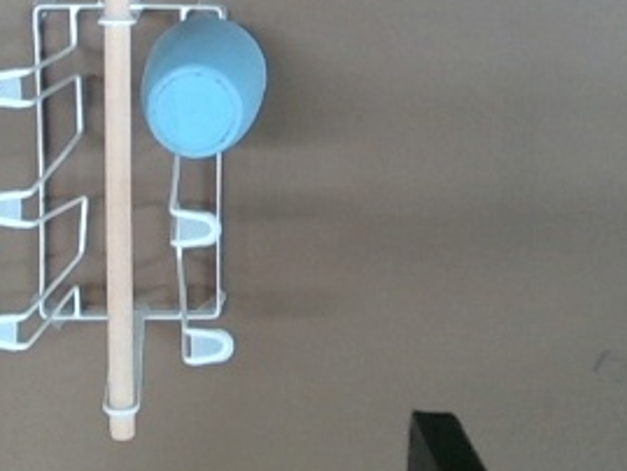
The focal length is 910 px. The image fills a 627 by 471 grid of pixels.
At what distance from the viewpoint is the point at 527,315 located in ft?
2.374

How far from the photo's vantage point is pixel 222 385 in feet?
2.303

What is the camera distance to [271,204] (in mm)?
669

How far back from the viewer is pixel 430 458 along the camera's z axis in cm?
14.9

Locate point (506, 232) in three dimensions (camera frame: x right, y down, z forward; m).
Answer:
(0.142, -0.005, 0.702)

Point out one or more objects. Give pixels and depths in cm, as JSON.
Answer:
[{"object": "holder", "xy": [57, 166], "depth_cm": 63.4}, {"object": "cup", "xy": [206, 87], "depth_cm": 47.6}]

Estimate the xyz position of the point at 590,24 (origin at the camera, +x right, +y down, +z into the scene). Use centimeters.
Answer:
(19.9, -15.4, 66.9)

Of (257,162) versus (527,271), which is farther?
(527,271)

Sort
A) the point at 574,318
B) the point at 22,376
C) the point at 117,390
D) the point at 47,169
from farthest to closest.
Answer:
the point at 574,318, the point at 22,376, the point at 47,169, the point at 117,390

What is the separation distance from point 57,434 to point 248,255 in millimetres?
202

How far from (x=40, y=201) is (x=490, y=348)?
0.358m

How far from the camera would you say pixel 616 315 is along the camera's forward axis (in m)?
0.735

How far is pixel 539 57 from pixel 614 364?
24.9 cm

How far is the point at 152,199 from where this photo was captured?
25.71 inches

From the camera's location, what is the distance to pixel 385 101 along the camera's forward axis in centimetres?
66.1

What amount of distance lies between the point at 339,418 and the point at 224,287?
0.138 meters

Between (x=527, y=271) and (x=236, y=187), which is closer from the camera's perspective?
(x=236, y=187)

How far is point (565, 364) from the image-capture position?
0.740 metres
